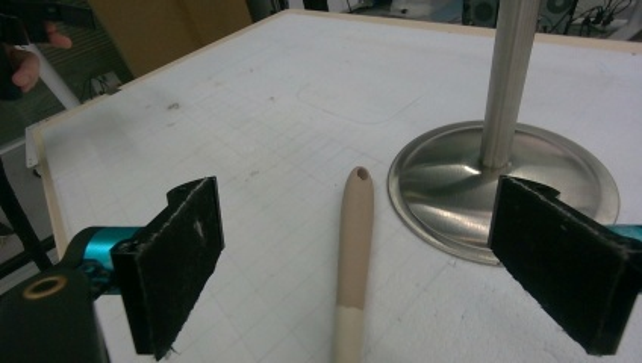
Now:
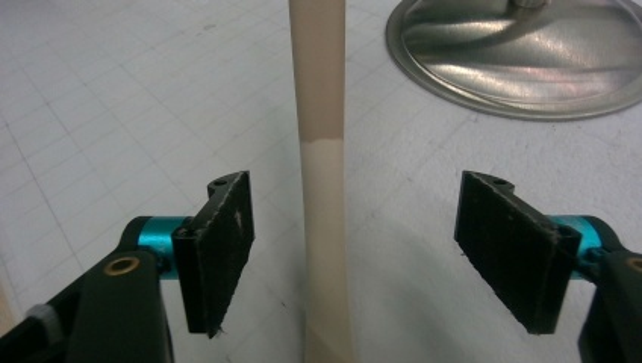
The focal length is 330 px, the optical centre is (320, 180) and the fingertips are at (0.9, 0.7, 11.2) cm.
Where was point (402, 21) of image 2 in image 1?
[400, 170]
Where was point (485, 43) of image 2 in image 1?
[463, 186]
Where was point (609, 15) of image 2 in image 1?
[564, 163]
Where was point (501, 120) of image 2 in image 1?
[474, 265]
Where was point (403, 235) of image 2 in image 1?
out of view
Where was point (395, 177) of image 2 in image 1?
[388, 317]
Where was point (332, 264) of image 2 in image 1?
out of view
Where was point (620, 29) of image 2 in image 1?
[572, 173]
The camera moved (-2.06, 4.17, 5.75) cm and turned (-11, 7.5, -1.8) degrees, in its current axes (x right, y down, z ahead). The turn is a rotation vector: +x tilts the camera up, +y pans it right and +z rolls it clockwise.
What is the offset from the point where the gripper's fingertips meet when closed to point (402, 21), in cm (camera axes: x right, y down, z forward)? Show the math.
Match in image 1: (400, 170)
Lens distortion: small
With the camera's turn undone = (400, 170) rotated by (11, -7.5, 1.8) degrees = (358, 108)
Disparity in y = 108 - 21 = 87 px
Pixels from centre = 108 - 180 = -72 px
Depth = (focal length · move down - pixels from centre · move ahead) / disparity = (330 · 4.17 - (-72) · 5.75) / 87 = (1376.1 - (-414)) / 87 = 1790.1 / 87 = 20.6 cm
Right of the camera = (x - centre x) · depth / focal length = (402 - 320) · 20.6 / 330 = 5.1 cm
Down from the camera = (y - centre y) · depth / focal length = (21 - 180) · 20.6 / 330 = -9.9 cm
From the fingertips = (right, down, depth) - fingertips = (5.1, -9.9, 20.6) - (0.9, 0.7, 11.2) = (4.2, -10.6, 9.4) cm
Between the fingers? no
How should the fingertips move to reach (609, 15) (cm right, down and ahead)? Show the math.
Match in image 1: (564, 163)
Lens distortion: small
With the camera's turn undone = (564, 163) rotated by (11, -7.5, 1.8) degrees = (509, 109)
Disparity in x = 509 - 609 = -100 px
Pixels from centre = 509 - 320 = 189 px
Depth = (focal length · move right - pixels from centre · move ahead) / disparity = (330 · (-2.06) - 189 · 5.75) / (-100) = (-679.8 - 1086.75) / (-100) = -1766.55 / (-100) = 17.7 cm
Right of the camera = (x - centre x) · depth / focal length = (609 - 320) · 17.7 / 330 = 15.5 cm
Down from the camera = (y - centre y) · depth / focal length = (15 - 180) · 17.7 / 330 = -8.8 cm
From the fingertips = (right, down, depth) - fingertips = (15.5, -8.8, 17.7) - (0.9, 0.7, 11.2) = (14.6, -9.5, 6.5) cm
Between the fingers? no
